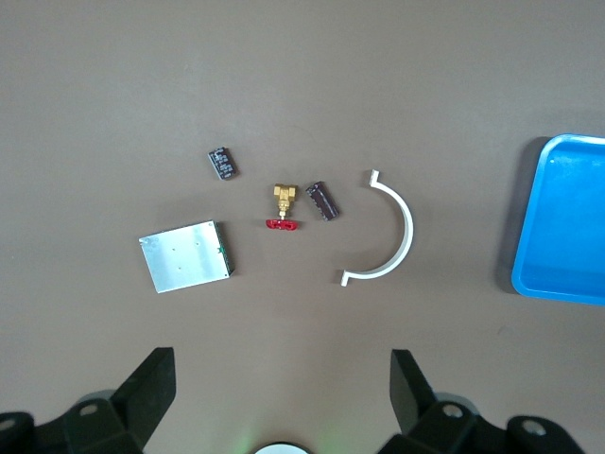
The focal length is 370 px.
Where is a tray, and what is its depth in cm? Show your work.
Pixel: (560, 260)
Opposite edges: (558, 136), (558, 299)
Apparent span = 299 - 136 = 163 px
Real span ≈ 26.3 cm
Depth = focal length · real span / apparent span = 370 · 26.3 / 163 = 59.7 cm
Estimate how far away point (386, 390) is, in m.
0.679
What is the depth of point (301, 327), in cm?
66.0
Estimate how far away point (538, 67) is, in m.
0.560
